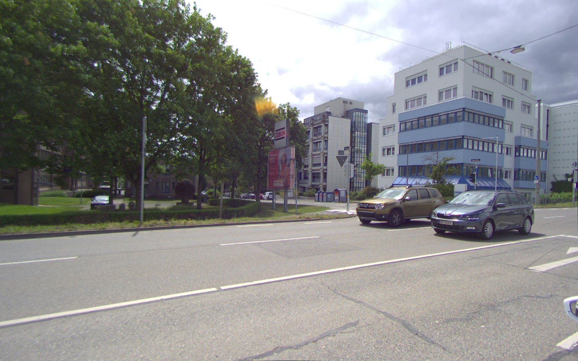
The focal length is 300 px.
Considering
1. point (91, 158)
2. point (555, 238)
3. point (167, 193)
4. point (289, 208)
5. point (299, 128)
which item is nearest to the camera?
point (555, 238)

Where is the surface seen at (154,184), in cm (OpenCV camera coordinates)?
(-2204, 34, 4775)

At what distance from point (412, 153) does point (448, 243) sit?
142ft

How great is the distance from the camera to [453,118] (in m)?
41.9

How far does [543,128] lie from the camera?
209 feet

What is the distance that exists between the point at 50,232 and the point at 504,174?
5750 cm

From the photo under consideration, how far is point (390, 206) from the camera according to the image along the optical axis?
11.8 metres

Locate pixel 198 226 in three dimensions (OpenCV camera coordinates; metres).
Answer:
(-3.25, 1.48, 10.38)

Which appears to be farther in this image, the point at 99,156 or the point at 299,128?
the point at 299,128

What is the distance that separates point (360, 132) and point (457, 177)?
33516 mm

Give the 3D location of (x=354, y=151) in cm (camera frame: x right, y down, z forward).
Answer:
(1603, -762, 7554)

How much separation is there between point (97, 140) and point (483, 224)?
17.0 meters

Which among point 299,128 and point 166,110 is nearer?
point 166,110

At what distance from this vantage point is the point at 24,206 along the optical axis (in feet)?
85.2

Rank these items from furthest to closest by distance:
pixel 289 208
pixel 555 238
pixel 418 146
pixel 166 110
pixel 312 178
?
pixel 312 178 → pixel 418 146 → pixel 289 208 → pixel 166 110 → pixel 555 238

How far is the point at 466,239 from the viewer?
8.42 metres

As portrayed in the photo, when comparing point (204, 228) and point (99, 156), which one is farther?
point (99, 156)

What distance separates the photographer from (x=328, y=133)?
67.5 m

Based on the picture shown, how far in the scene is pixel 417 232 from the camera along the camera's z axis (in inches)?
378

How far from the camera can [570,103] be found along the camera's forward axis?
60102 mm

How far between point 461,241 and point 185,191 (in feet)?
88.0

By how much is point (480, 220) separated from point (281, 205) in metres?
17.1

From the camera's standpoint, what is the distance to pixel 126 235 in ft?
27.6
